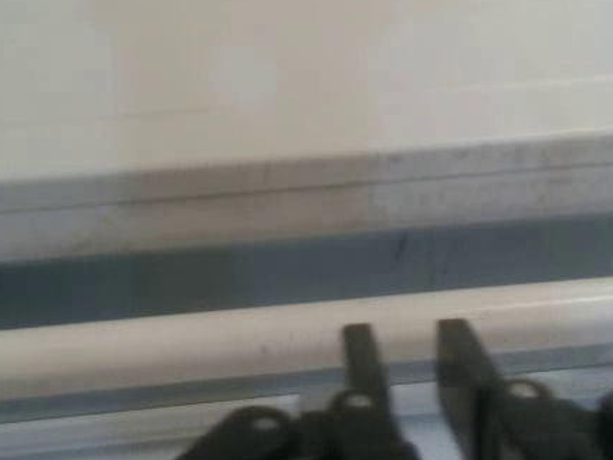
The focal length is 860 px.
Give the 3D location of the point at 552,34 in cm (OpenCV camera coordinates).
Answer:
(7.6, -6.1, 27.3)

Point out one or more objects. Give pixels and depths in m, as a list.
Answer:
- white handle bar (83, 357): 0.236 m

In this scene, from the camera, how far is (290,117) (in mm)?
253

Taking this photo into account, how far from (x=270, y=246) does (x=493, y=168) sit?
0.256 feet

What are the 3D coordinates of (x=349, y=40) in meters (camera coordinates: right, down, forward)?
(0.013, -0.059, 0.268)

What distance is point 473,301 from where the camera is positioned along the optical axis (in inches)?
10.05

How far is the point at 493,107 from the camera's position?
0.259m

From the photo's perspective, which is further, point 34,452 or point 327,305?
point 34,452

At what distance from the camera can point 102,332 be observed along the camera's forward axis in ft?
0.783

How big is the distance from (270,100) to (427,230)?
0.241 ft

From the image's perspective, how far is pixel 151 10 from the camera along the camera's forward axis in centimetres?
26.9

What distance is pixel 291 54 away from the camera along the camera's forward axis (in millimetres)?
264

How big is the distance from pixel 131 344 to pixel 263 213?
0.059m

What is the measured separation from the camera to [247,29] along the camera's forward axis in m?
0.268

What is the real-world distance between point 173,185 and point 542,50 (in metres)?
0.121

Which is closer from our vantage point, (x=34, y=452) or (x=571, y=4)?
(x=571, y=4)

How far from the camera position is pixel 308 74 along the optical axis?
261 millimetres
